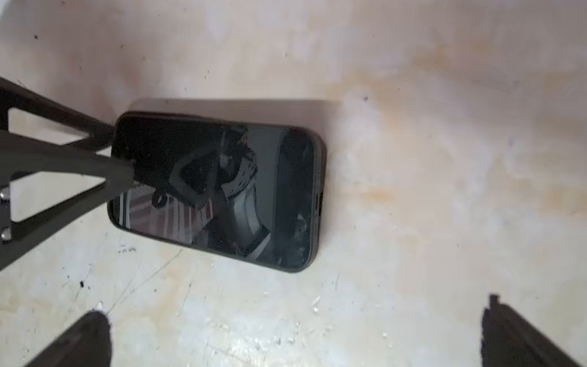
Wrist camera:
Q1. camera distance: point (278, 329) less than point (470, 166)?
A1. no

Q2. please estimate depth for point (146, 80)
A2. roughly 10in

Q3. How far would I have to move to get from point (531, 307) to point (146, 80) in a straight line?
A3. roughly 10in

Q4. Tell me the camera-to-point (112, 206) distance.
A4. roughly 10in

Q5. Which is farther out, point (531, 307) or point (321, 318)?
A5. point (321, 318)

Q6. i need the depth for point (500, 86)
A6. roughly 7in

